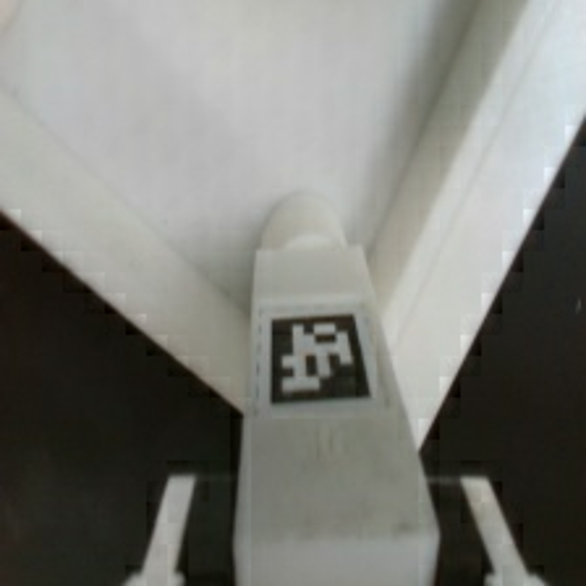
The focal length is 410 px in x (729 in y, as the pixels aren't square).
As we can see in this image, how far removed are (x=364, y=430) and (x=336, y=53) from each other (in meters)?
0.08

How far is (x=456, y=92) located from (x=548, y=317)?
74 mm

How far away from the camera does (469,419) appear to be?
0.17 meters

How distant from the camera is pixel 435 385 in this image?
133mm

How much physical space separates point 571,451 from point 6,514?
0.24 metres

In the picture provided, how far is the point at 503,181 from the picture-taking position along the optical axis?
11.9cm

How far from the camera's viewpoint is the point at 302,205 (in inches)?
5.48

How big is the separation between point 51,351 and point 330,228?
0.11 metres

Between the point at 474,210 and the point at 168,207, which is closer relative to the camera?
the point at 474,210

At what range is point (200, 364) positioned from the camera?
0.13m

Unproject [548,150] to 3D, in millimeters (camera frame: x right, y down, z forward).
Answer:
(71, -22, 117)

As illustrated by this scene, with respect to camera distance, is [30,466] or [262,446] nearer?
[262,446]

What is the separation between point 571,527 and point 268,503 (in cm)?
19.1

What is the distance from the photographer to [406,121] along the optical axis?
14.0cm

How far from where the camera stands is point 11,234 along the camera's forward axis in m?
0.14

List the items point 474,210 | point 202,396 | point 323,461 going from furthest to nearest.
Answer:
point 202,396, point 474,210, point 323,461

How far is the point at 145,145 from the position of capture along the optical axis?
0.447 ft

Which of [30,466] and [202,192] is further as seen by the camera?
[30,466]

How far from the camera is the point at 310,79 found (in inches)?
5.32

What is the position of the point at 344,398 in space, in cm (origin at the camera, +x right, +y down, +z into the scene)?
(0.9, 1.1, 7.5)

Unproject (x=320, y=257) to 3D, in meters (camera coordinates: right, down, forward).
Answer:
(0.006, -0.004, 0.105)

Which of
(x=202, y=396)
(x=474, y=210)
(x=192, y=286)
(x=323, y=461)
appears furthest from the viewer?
(x=202, y=396)

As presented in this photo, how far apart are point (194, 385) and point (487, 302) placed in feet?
0.35
